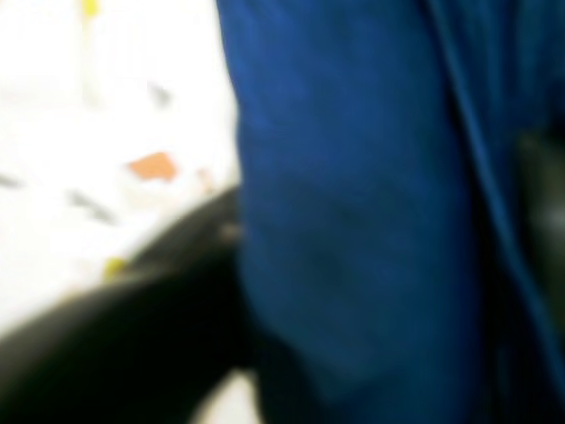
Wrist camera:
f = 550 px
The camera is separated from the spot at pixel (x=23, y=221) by 16.4cm.
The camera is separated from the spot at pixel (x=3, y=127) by 15.6cm.
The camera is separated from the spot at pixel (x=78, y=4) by 13.6cm.
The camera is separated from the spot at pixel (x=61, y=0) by 13.8cm.
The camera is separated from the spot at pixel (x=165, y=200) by 14.4cm.
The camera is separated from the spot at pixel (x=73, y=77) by 14.3cm.
